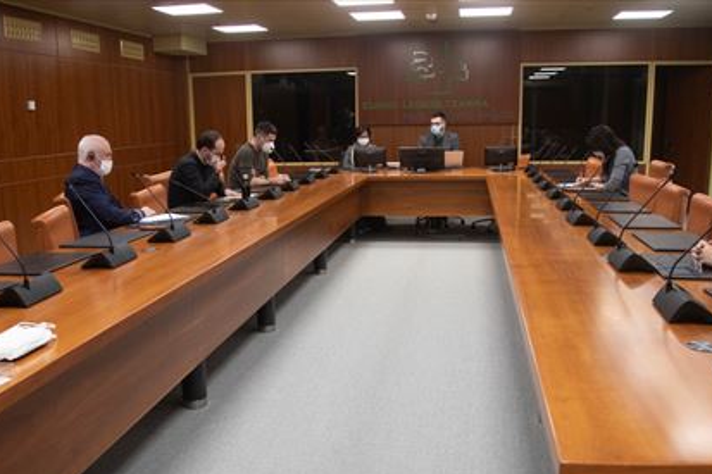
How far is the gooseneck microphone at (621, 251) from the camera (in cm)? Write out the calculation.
Edges: (673, 166), (649, 271)
Real span parallel to the image plane ≈ 41.4 cm
Span in pixels = sqrt((673 - 649)^2 + (271 - 166)^2) = 108 px
Focal length ≈ 760 px
Depth = focal length * real span / span in pixels = 760 * 41.4 / 108 = 291.3 cm
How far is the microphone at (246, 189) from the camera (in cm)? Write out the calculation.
Edges: (241, 172), (246, 210)
Real span parallel to the image plane ≈ 26.2 cm
Span in pixels = sqrt((246 - 241)^2 + (210 - 172)^2) = 38 px
Depth = focal length * real span / span in pixels = 760 * 26.2 / 38 = 524.0 cm
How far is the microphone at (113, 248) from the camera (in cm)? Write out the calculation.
Edges: (70, 188), (136, 256)
Real span parallel to the image plane ≈ 39.9 cm
Span in pixels = sqrt((136 - 70)^2 + (256 - 188)^2) = 95 px
Depth = focal length * real span / span in pixels = 760 * 39.9 / 95 = 319.2 cm
